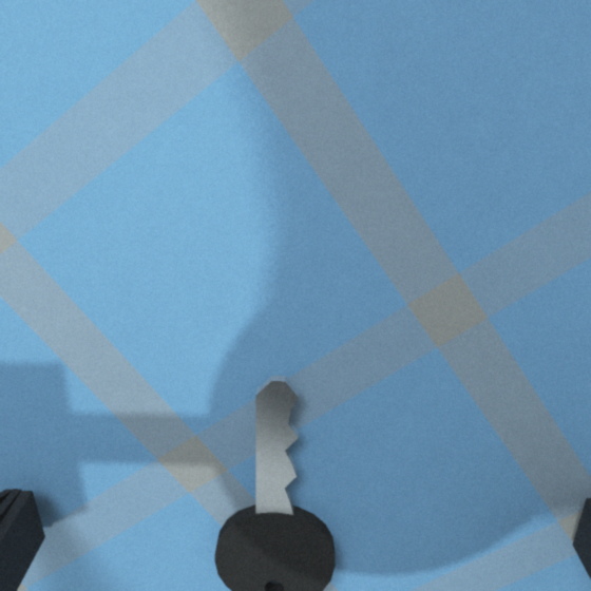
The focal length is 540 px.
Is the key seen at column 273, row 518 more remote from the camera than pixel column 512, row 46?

Yes

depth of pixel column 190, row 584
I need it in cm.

11.5 centimeters

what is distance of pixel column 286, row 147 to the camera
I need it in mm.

82 millimeters

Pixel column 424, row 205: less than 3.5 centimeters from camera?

No

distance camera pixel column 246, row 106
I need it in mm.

80 millimeters

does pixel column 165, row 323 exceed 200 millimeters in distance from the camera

No

